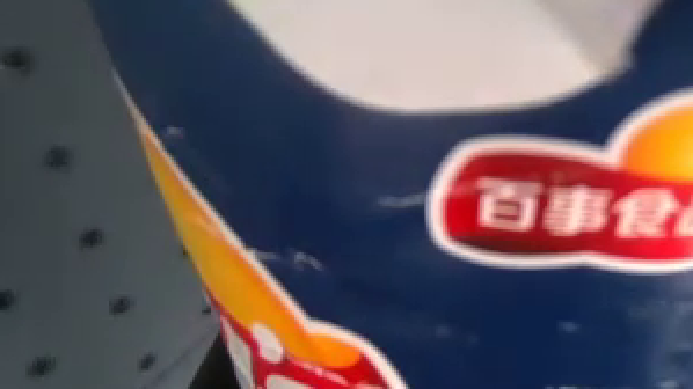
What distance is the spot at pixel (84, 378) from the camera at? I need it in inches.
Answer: approx. 8 inches
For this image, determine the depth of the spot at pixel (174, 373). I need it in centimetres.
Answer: approx. 23 centimetres
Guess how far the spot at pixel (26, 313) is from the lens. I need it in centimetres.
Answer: approx. 18 centimetres
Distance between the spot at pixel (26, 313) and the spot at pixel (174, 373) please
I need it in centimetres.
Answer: approx. 6 centimetres
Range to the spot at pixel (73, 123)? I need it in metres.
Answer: approx. 0.17 metres
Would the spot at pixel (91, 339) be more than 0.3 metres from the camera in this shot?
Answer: nope
